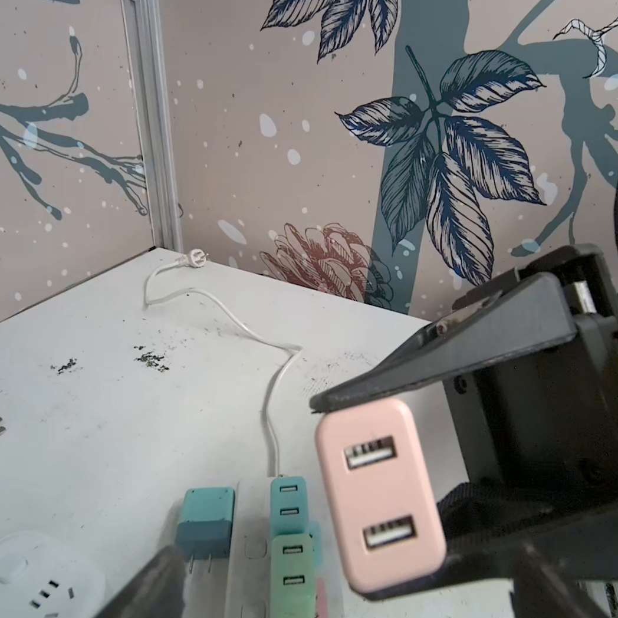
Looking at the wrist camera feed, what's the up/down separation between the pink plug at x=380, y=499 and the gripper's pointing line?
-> Up: 0.5 inches
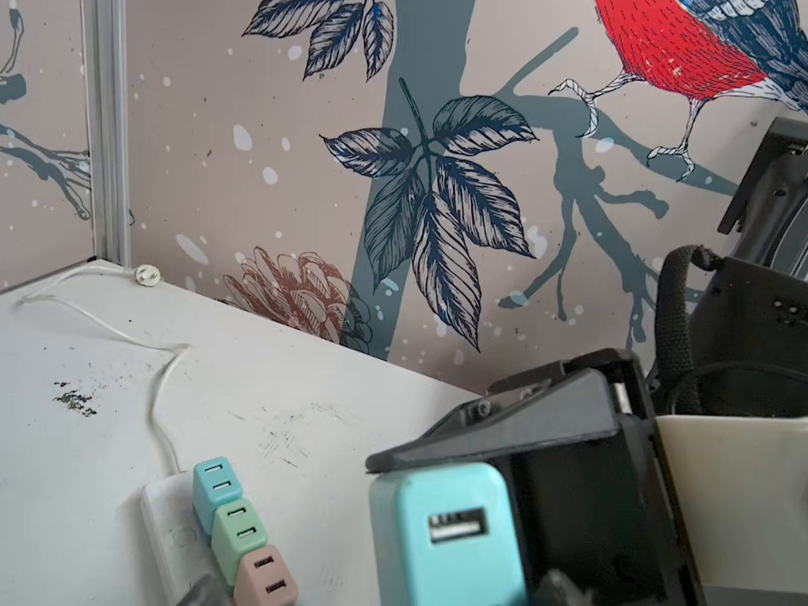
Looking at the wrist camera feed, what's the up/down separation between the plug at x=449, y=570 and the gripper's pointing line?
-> Up: 0.3 inches
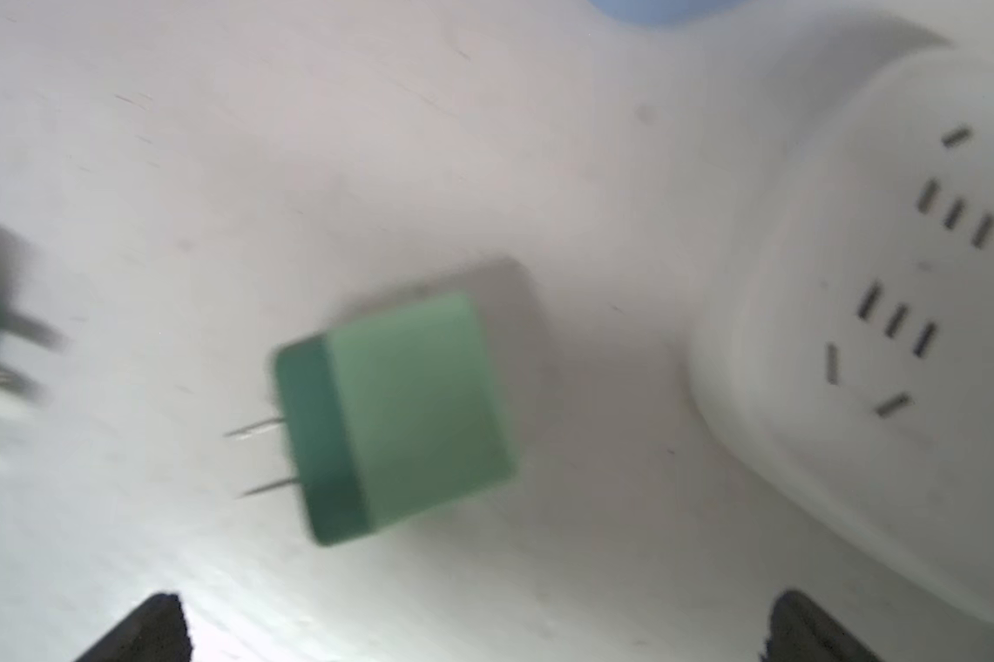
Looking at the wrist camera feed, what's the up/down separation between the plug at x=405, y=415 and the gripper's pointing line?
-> Up: 0.5 inches
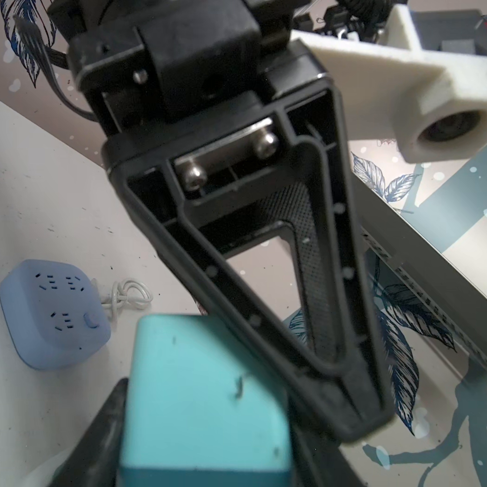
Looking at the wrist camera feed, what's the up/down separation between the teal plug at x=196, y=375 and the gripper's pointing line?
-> Up: 0.7 inches
